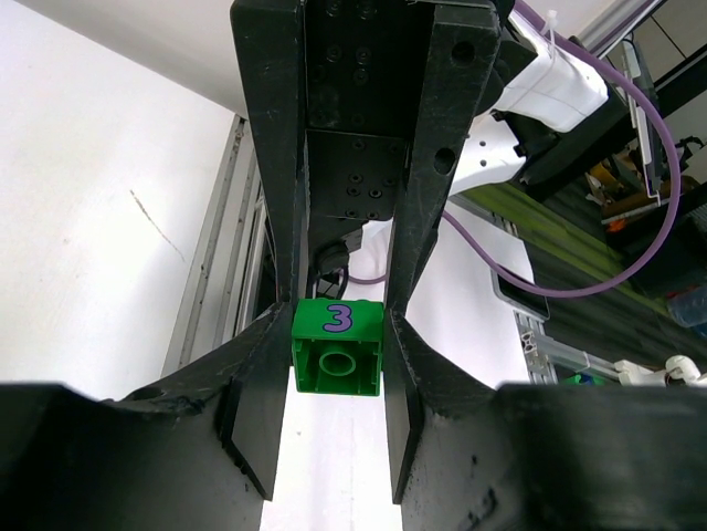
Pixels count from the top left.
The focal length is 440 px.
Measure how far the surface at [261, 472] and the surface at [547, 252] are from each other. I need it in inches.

131.3

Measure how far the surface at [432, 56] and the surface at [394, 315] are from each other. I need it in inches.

3.1

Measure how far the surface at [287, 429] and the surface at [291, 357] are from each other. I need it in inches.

12.8

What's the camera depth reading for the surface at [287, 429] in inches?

17.5

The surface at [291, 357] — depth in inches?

6.0

